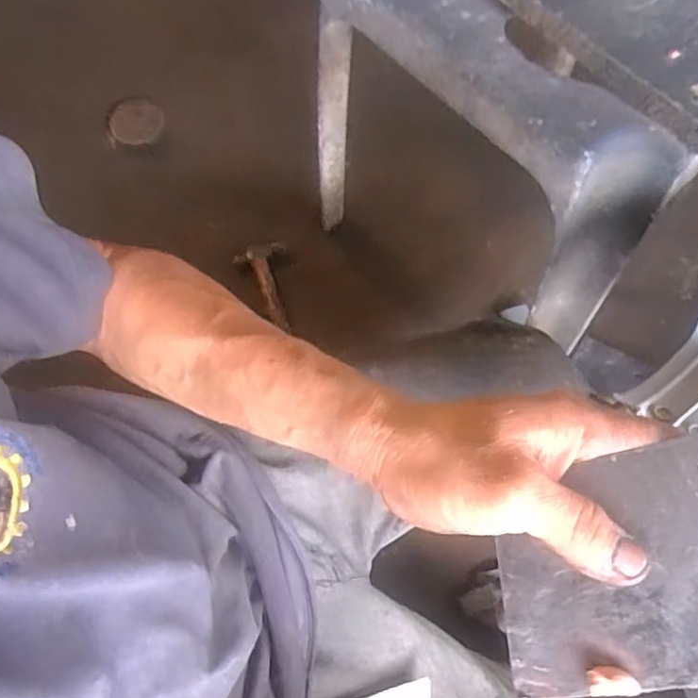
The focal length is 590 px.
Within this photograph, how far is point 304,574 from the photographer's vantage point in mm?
425

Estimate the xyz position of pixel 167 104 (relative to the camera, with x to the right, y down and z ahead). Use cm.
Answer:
(-27.4, -36.6, 94.2)

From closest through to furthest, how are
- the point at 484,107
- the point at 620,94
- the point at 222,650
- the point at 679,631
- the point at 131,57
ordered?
the point at 679,631
the point at 222,650
the point at 620,94
the point at 484,107
the point at 131,57

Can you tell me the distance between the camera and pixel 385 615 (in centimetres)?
46.3

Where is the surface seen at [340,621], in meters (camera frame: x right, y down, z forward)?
(-0.007, 0.216, 0.445)

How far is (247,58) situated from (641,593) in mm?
846

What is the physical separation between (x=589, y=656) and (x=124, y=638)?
0.242 m

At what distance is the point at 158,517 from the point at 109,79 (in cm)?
78.6

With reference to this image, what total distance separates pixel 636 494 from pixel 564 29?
36.2 cm

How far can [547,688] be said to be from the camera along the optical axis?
0.220 m

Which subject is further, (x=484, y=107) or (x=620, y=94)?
(x=484, y=107)

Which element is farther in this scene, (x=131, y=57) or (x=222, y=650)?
(x=131, y=57)

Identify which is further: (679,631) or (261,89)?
(261,89)

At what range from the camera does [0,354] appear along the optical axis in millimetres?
276

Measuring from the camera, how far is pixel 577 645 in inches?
8.58

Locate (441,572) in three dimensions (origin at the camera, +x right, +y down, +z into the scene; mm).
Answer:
(111, 267, 669)

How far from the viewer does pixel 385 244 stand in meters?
0.877

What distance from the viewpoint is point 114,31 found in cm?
86.3

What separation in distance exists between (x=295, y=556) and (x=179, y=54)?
0.740 metres

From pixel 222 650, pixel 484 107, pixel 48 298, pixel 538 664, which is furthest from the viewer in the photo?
pixel 484 107

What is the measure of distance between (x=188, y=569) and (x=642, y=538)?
10.22 inches

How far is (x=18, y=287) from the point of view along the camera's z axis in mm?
274

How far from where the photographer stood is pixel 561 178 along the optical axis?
43.3 centimetres
